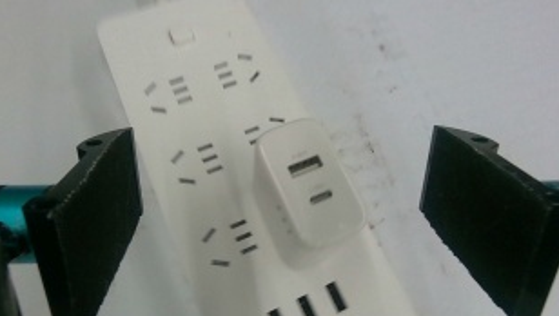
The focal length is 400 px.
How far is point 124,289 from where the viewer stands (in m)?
0.189

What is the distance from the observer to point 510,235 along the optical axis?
84mm

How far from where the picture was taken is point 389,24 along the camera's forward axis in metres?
0.279

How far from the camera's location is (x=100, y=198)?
8.5cm

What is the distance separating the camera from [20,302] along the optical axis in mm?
181

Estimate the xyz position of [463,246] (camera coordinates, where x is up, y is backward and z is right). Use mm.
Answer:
(-22, -99, 45)

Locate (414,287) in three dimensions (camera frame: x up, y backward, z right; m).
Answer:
(-0.067, -0.206, 0.069)

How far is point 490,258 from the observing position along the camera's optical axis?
0.090 metres

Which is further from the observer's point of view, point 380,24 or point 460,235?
point 380,24

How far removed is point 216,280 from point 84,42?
179mm

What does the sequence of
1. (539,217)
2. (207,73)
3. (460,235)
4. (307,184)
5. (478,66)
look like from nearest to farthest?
(539,217) < (460,235) < (307,184) < (207,73) < (478,66)

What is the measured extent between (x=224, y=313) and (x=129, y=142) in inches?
3.55

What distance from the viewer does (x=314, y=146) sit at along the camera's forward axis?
0.145 m

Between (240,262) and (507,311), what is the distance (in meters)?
0.110

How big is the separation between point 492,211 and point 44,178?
0.212 m

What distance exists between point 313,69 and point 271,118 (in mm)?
68

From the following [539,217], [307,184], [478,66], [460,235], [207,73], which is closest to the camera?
[539,217]

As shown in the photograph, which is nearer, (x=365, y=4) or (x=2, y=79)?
(x=2, y=79)

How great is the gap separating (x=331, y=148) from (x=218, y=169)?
0.066 m

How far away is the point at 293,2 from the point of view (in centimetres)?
27.9

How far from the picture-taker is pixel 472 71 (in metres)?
0.269

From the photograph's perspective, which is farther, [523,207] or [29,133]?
[29,133]

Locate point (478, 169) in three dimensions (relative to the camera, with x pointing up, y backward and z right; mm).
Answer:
(-3, -94, 45)
